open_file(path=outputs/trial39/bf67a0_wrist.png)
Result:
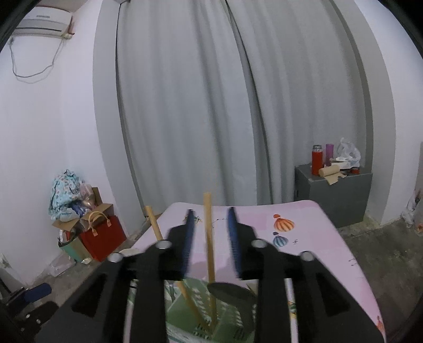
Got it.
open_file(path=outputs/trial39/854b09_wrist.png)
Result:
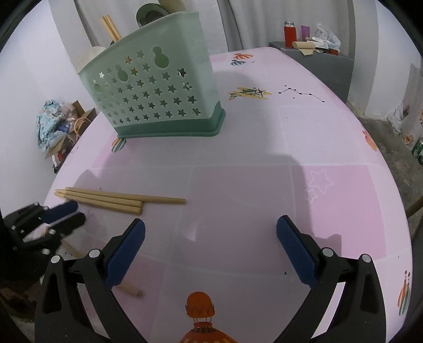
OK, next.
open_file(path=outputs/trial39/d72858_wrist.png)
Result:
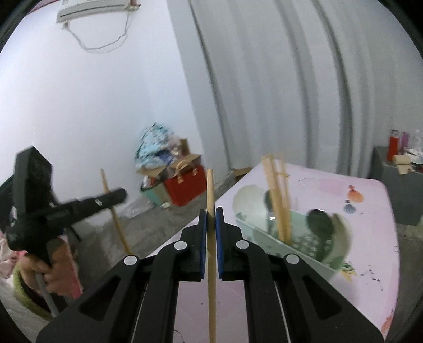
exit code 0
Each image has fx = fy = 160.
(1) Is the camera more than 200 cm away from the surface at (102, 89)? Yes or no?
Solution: no
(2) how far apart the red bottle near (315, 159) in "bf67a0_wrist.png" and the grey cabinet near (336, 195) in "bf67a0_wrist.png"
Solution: 27.8 cm
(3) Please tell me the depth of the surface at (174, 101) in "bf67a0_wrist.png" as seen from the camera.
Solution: 110.6 cm
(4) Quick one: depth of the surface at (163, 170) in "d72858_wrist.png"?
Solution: 137.1 cm
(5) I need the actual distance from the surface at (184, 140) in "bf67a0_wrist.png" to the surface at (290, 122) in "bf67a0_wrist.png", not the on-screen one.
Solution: 78.4 cm
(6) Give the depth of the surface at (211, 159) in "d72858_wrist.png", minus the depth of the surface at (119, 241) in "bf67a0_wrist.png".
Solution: 36.7 cm
